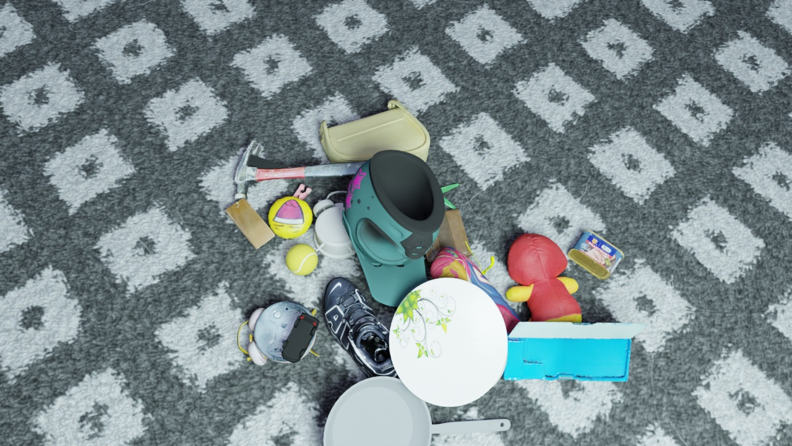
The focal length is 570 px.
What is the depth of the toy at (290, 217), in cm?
121.9
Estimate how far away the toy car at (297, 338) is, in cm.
105.6
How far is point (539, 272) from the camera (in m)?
1.110
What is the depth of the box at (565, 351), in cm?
108.2
